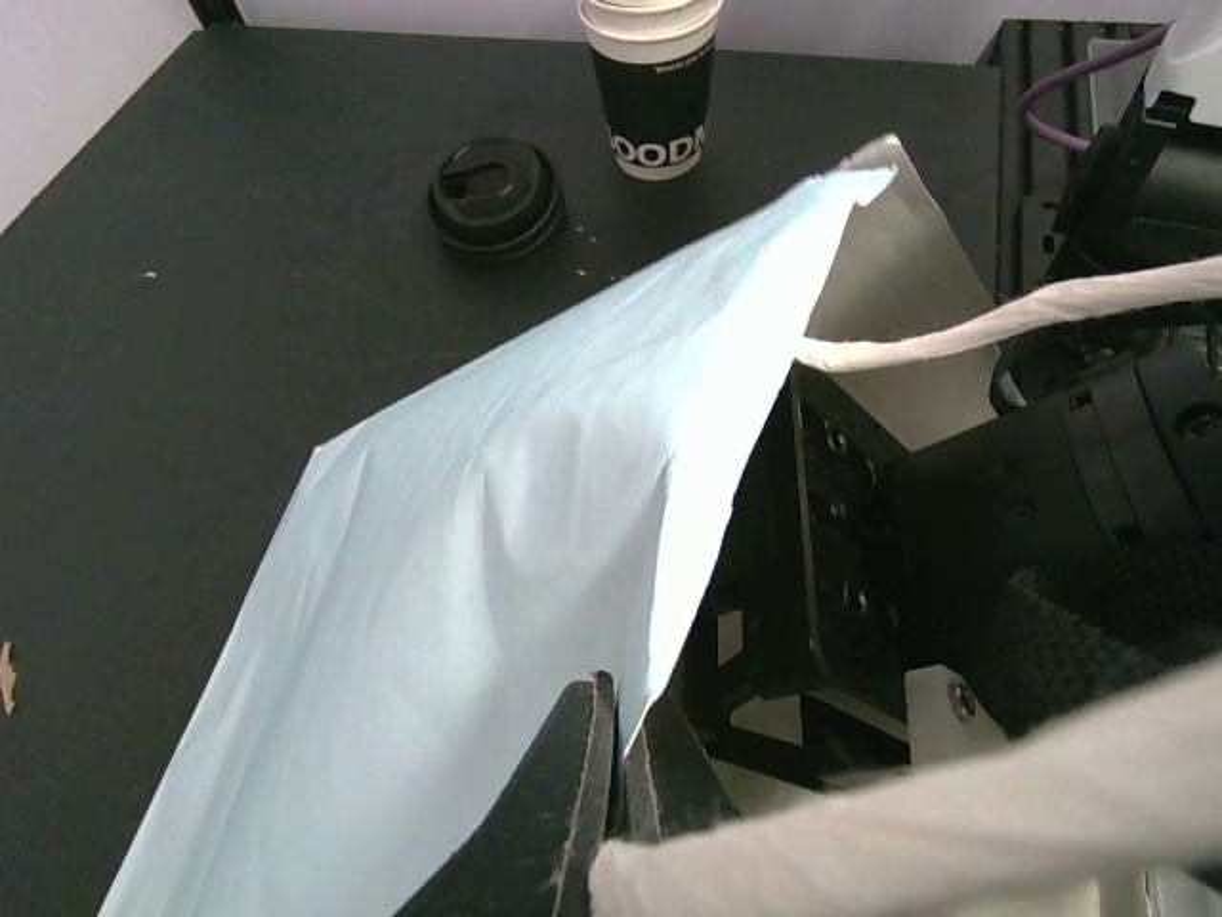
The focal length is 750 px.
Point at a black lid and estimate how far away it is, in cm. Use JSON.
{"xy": [493, 195], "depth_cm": 46.7}
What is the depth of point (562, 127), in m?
0.563
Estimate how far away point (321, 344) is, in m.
0.472
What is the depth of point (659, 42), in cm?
42.9
